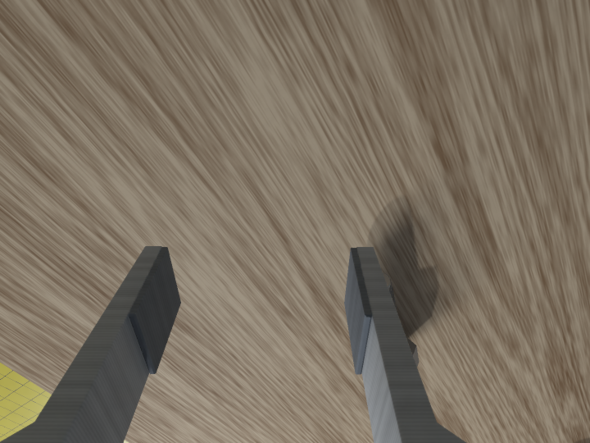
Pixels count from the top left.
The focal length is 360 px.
How far to go forward till I'm level with the spot at (344, 135) in m? 0.05
distance left right from fingers to the spot at (344, 135) in m? 0.03 to the right
how much further does the gripper need to advance to be level with the spot at (221, 51)
In m, please. 0.05
For alignment with the spot at (221, 51), would you move the gripper left or right? left
